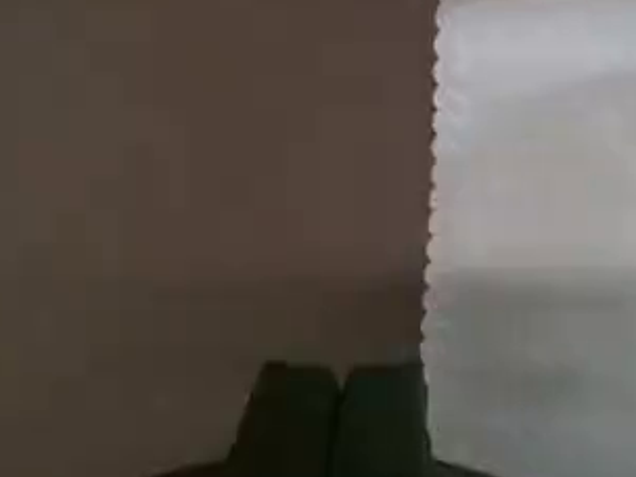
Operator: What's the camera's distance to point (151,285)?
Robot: about 0.227 m
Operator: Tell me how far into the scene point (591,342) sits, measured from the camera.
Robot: about 0.191 m
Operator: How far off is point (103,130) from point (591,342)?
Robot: about 0.141 m
